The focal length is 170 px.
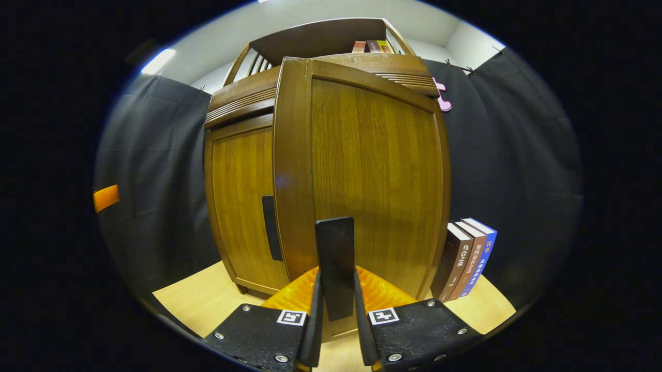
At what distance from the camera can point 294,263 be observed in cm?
13.7

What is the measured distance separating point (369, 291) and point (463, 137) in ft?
3.072

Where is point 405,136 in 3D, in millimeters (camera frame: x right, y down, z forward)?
(96, -79, 191)

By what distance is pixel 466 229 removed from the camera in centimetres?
33.0

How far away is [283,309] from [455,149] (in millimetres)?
925

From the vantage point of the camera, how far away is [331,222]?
123mm

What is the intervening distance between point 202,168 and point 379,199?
121.9 cm

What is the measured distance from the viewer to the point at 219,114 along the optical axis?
28.9 centimetres

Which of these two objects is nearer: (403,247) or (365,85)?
(365,85)

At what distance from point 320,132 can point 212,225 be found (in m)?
0.465

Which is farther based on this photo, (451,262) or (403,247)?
(451,262)

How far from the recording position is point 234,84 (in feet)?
0.919

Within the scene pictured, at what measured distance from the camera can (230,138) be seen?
0.326 metres

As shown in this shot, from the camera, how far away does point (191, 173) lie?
2.711 ft

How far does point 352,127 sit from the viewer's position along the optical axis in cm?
15.8

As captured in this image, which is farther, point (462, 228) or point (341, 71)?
point (462, 228)

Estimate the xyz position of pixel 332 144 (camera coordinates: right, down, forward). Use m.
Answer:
(0.001, -0.048, 0.151)
